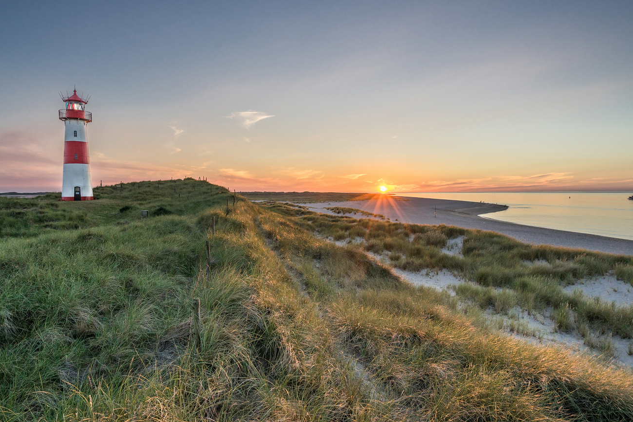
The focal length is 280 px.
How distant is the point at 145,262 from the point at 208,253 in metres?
2.17

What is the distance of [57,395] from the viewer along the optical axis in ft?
8.14

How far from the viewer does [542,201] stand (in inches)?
2738

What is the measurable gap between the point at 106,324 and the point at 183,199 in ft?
86.7

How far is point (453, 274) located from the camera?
39.6 feet

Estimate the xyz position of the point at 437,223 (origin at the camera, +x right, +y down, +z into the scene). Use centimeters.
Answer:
(1134, 126, 2763)

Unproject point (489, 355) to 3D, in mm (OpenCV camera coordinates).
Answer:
(2349, 1998, 4067)

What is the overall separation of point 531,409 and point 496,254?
39.8ft

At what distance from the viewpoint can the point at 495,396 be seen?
3238 millimetres

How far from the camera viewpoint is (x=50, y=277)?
14.0 feet

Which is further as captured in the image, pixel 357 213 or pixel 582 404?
pixel 357 213

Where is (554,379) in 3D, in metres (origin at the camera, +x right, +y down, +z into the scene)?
(3.05, 2.18, 3.87)

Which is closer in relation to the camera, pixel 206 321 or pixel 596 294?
pixel 206 321

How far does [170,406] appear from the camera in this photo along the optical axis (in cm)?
235

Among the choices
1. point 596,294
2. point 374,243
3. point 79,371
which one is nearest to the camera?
point 79,371

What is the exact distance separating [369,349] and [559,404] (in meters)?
2.23

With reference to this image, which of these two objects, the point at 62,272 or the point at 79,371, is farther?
the point at 62,272

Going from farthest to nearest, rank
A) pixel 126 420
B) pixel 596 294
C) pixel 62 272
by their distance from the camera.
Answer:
pixel 596 294 → pixel 62 272 → pixel 126 420

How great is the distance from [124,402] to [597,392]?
206 inches

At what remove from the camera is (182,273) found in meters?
6.32

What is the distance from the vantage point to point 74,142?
28357 mm

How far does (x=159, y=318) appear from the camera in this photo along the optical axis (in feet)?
12.9

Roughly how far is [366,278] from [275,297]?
6.03 meters
